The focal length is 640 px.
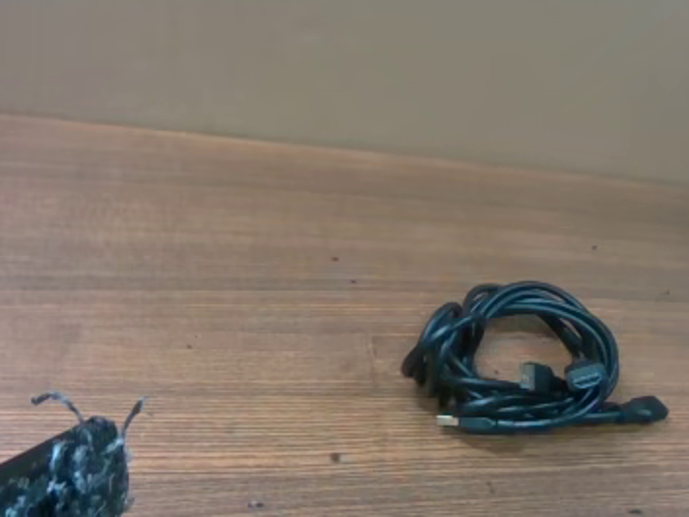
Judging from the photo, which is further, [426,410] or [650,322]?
[650,322]

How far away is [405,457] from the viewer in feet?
1.04

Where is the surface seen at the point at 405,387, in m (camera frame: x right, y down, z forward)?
(0.035, 0.073, 0.361)

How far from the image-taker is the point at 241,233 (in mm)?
475

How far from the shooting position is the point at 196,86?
1.941 feet

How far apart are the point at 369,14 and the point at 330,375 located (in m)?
0.35

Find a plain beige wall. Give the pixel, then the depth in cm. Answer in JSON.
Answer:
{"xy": [436, 16], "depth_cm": 56.4}

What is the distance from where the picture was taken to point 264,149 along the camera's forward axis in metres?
0.60

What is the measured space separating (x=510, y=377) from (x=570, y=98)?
360mm

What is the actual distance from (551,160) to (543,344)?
30.7cm

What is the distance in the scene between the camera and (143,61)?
0.58 m

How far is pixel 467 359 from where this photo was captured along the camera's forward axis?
1.202ft

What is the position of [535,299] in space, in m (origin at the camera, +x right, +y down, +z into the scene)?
(0.126, 0.027, 0.404)

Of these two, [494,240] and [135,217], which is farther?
[494,240]

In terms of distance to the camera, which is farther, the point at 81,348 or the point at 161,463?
the point at 81,348

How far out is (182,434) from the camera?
31.8 centimetres

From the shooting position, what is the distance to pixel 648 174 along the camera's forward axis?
668 millimetres

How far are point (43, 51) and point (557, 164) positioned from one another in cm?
49.4
